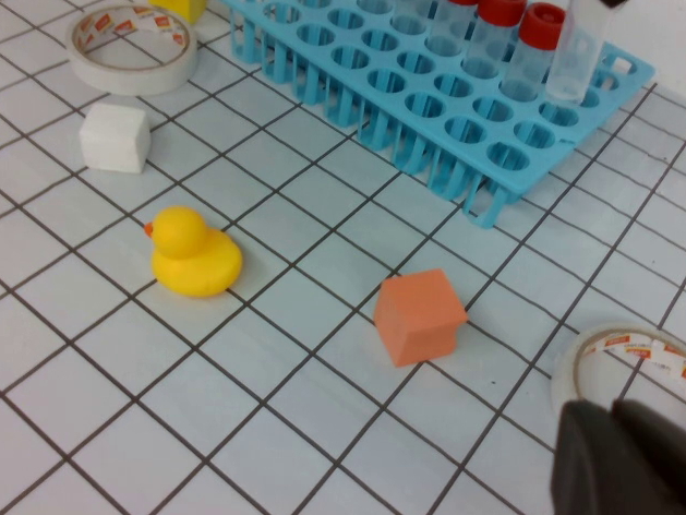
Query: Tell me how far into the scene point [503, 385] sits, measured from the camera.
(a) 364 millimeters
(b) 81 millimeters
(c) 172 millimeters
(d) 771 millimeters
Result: (a) 364 millimeters
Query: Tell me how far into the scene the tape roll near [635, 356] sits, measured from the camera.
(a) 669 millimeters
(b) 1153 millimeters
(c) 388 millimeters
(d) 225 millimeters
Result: (c) 388 millimeters
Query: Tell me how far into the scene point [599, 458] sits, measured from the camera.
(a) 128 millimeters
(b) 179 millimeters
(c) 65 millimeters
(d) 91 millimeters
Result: (d) 91 millimeters
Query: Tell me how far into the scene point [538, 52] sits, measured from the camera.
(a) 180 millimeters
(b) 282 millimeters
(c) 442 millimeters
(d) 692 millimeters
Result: (c) 442 millimeters
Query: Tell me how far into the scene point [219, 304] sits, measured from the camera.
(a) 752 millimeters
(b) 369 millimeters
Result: (b) 369 millimeters
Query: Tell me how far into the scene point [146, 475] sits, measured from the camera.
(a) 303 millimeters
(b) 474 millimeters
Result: (a) 303 millimeters
